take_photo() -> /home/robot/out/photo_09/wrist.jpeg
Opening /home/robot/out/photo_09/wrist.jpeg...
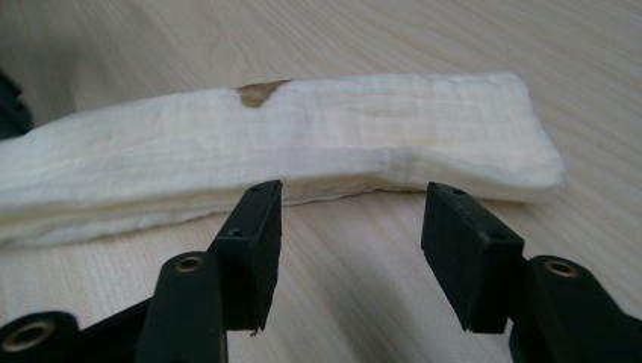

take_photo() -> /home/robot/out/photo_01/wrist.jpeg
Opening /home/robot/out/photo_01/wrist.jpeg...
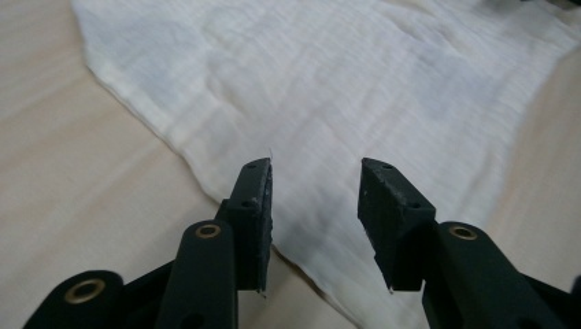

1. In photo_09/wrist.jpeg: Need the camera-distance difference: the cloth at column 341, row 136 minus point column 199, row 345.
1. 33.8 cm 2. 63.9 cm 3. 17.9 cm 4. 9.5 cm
4
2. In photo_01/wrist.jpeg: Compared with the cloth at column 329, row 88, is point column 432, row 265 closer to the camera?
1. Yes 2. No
1
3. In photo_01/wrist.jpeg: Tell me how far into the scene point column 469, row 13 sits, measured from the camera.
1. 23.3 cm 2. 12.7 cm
1
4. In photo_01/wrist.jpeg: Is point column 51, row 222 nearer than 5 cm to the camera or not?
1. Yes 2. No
2
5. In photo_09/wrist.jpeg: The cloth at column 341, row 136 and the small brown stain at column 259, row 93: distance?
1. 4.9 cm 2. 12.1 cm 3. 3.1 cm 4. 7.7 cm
1
